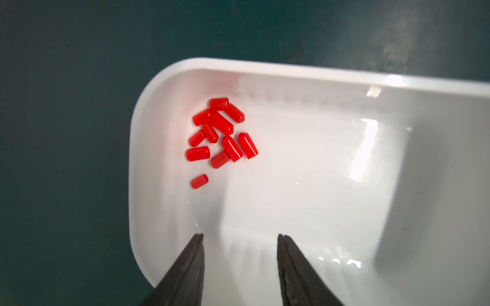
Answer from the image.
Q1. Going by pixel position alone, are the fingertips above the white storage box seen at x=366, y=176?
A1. No

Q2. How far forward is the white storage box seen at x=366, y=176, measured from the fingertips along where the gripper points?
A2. 2.6 inches

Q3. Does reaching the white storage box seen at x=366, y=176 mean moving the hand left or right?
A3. Right

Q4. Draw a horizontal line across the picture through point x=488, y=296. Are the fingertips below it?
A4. No

